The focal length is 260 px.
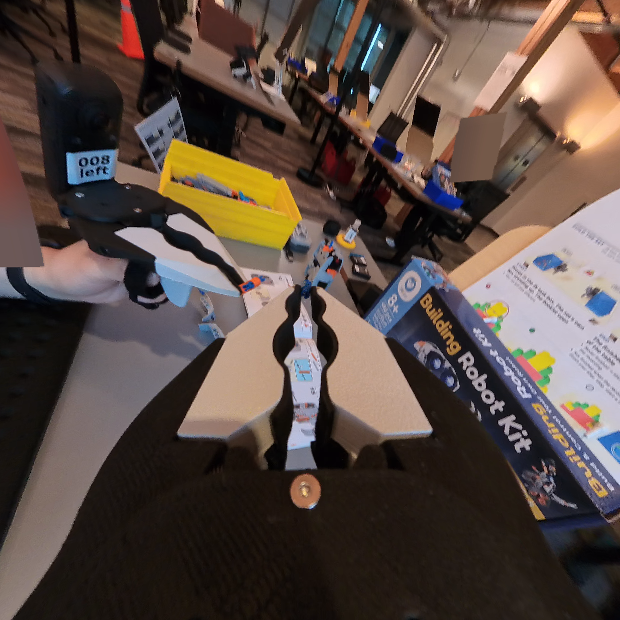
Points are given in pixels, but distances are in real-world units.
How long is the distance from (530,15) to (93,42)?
6390 mm

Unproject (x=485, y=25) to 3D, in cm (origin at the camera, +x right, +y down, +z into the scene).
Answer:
(327.4, -532.1, 486.2)

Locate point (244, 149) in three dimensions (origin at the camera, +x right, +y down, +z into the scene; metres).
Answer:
(-0.792, -1.937, 3.137)

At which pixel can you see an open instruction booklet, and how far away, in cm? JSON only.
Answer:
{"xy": [302, 369], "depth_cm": 44.3}

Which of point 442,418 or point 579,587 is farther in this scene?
point 579,587

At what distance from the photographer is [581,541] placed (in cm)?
136.4

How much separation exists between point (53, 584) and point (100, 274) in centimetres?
24.3

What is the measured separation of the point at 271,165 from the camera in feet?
10.384

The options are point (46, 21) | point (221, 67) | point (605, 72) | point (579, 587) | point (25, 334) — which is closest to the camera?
point (25, 334)

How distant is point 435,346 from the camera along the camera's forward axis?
0.342 m

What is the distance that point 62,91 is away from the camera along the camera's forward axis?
0.522 feet

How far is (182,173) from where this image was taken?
2.118 feet

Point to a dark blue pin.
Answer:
[305, 287]

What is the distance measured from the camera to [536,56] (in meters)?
2.477

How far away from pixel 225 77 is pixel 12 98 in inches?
64.04

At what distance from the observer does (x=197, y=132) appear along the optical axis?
70.65 inches

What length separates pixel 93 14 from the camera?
13.316 feet

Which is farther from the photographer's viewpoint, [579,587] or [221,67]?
[221,67]

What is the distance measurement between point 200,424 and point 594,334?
463 millimetres
